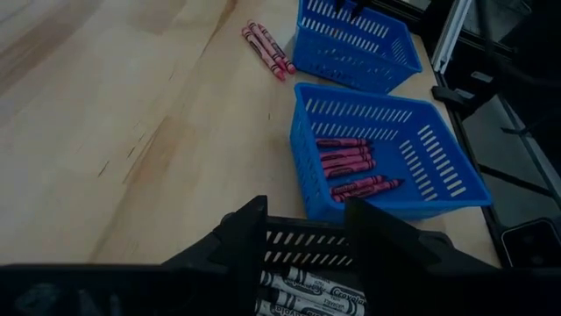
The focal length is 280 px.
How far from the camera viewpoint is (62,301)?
3.4 centimetres

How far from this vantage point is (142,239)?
18.3 cm

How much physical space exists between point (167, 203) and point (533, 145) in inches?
115.88

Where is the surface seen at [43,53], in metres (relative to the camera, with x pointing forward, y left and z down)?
(0.240, 0.204, -0.091)

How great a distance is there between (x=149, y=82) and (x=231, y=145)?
0.320ft

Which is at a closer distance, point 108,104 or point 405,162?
point 108,104

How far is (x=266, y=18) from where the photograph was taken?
1.279 ft

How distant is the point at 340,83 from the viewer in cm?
35.5

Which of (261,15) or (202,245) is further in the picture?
(261,15)

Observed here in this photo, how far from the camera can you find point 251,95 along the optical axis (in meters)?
0.294

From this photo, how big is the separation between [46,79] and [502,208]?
218.0 cm

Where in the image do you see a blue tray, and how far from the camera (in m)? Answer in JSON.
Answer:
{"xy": [386, 158], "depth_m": 0.299}

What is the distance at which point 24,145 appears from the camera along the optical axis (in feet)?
0.632

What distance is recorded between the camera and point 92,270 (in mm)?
34

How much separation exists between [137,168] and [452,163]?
0.267 meters

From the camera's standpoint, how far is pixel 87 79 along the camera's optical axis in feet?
0.787

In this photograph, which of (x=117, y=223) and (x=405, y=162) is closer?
(x=117, y=223)

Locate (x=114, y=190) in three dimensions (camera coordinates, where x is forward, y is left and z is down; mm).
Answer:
(195, 116, 20)
